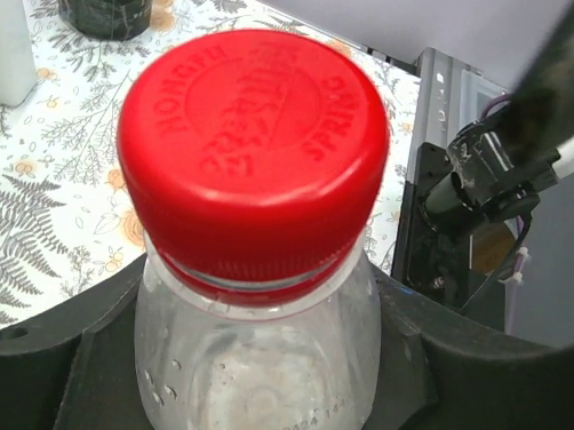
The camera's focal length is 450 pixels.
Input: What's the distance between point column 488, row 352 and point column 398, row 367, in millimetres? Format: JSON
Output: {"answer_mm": 21}
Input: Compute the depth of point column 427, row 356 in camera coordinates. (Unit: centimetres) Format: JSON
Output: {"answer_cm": 6.9}
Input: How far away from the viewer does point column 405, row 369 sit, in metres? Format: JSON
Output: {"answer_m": 0.079}
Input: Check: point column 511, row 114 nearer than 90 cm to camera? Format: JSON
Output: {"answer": true}
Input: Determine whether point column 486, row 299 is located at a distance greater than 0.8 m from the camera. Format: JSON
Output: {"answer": false}
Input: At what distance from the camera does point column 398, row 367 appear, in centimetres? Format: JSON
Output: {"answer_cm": 8.3}
